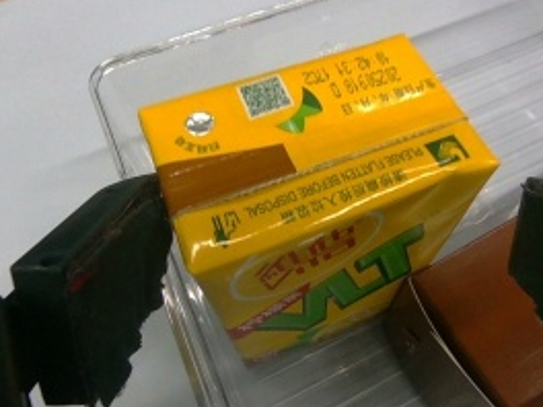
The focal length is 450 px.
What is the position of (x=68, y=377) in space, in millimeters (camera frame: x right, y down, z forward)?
(-29, 25, 66)

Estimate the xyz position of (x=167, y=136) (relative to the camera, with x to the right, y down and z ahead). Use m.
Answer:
(-0.020, -0.013, 0.089)

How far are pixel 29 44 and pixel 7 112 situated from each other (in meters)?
0.05

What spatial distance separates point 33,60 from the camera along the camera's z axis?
26.5cm

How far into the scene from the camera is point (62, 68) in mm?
261

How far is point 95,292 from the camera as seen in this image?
6.8 centimetres

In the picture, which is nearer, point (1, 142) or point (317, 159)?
point (317, 159)

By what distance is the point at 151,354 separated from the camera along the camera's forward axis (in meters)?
0.18

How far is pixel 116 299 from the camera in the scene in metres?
0.07

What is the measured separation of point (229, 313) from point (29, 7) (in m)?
0.28

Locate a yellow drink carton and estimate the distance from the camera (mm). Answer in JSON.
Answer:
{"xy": [326, 134], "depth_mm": 86}

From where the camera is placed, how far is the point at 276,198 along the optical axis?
8.1cm

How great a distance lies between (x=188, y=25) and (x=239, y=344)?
0.21 metres

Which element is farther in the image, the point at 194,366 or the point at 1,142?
the point at 1,142

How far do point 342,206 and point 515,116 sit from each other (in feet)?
0.64

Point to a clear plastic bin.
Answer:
(110, 85)

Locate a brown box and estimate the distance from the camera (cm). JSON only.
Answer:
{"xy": [480, 331], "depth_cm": 11.8}

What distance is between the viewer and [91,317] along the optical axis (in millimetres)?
67

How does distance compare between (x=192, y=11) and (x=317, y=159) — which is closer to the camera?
(x=317, y=159)

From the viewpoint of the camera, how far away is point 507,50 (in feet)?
0.82
